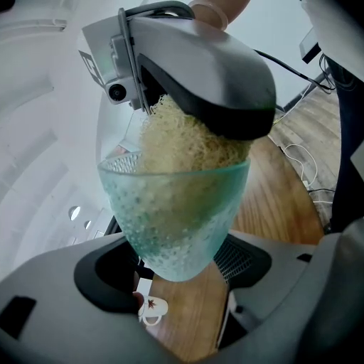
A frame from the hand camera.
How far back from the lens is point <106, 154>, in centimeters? 308.0
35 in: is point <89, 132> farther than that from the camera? yes
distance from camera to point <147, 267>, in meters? 0.477
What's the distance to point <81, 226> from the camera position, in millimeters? 3459
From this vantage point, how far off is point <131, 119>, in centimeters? 325.3
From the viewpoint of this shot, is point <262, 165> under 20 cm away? no
